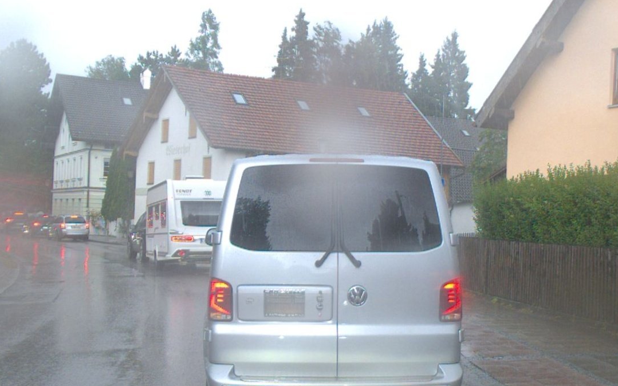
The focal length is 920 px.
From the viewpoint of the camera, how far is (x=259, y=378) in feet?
19.9

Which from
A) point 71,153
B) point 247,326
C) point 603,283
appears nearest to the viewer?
point 247,326

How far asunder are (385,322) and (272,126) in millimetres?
43446

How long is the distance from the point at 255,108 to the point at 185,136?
13.4 ft

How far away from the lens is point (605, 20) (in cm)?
2031

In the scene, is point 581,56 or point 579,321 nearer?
point 579,321

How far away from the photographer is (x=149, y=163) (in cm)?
5548

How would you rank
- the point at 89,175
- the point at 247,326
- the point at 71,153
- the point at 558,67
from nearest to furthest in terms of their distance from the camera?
1. the point at 247,326
2. the point at 558,67
3. the point at 89,175
4. the point at 71,153

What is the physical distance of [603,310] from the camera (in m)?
12.9

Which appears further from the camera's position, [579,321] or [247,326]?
[579,321]

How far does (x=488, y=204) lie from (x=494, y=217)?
0.28 meters

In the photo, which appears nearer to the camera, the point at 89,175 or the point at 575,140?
the point at 575,140

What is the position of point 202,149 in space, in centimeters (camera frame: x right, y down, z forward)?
(-561, -219, 4897)

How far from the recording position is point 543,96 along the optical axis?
2202 cm

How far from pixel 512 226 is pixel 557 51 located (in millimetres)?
6760

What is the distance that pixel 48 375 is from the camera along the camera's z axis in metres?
9.23

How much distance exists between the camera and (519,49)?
71.1ft

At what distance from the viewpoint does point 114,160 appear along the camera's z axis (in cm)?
6264

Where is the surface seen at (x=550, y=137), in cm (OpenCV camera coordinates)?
(570, -125, 2180)

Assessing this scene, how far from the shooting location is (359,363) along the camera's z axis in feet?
20.2

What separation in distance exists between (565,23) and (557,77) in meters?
1.20

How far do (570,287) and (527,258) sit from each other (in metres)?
1.81

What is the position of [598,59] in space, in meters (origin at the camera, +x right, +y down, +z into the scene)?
(6.41, -2.82, 20.45)
